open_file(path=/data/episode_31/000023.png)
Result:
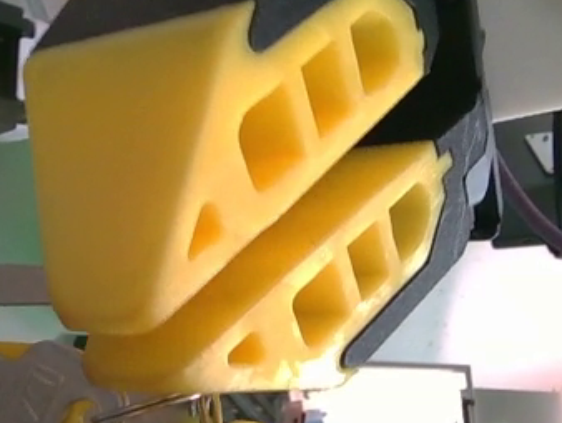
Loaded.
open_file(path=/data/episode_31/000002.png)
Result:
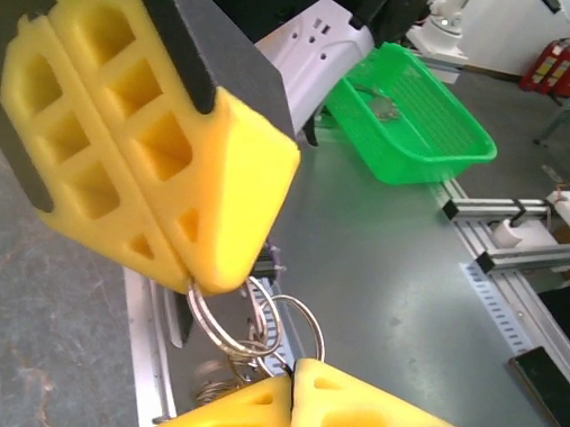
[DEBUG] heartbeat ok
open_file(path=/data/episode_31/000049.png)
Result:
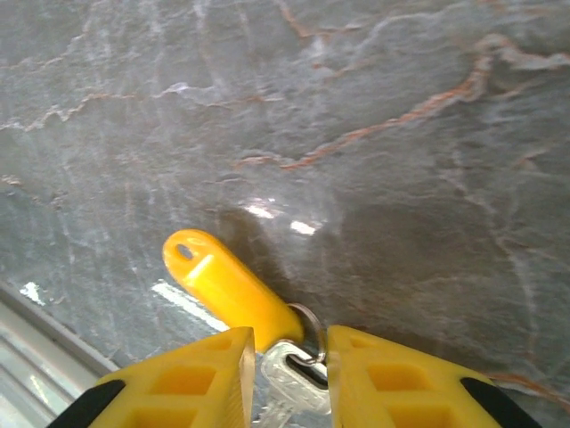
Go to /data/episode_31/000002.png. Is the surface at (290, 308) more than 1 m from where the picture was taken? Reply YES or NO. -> NO
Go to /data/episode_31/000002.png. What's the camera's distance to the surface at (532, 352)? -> Roughly 0.62 m
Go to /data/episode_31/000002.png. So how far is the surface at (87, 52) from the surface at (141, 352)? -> Roughly 0.42 m
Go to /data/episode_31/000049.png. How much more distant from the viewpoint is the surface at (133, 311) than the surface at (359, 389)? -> Roughly 0.08 m
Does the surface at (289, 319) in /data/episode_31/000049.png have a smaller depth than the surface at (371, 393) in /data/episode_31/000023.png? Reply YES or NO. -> YES
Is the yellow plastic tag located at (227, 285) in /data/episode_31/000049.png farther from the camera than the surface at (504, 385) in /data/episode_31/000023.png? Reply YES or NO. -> NO
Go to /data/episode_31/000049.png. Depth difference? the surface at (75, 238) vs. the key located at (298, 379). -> Roughly 0.05 m
